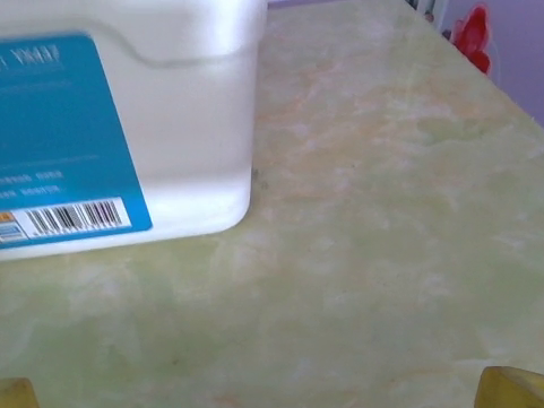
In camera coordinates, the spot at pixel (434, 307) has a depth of 20 cm.
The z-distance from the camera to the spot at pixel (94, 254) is 22 cm.
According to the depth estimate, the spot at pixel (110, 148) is 17 cm from the camera.
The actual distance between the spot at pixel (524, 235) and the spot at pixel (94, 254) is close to 22 cm.
